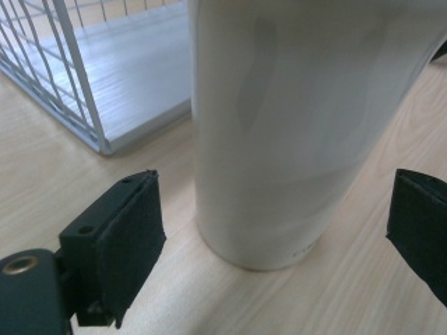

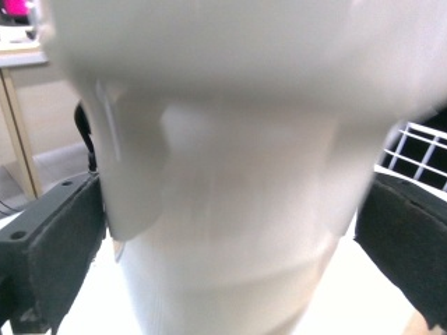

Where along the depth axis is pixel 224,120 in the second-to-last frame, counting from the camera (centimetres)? 10.4 cm
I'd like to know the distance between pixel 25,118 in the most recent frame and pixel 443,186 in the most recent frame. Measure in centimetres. 146.0 cm
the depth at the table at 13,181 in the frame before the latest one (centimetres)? 19.6 cm
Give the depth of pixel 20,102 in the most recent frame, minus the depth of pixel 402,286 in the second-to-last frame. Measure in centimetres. 105.9 cm
